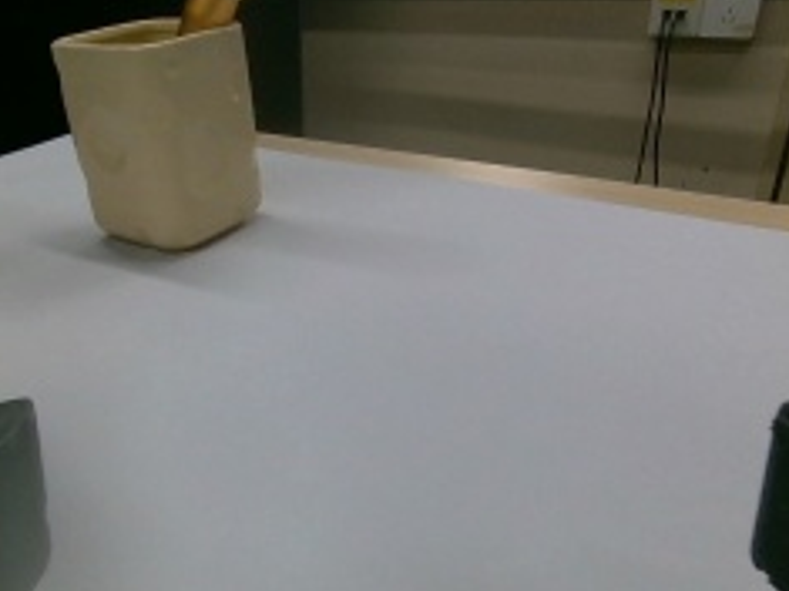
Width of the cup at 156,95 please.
~9.4 centimetres
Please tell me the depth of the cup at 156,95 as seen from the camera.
~35.5 centimetres
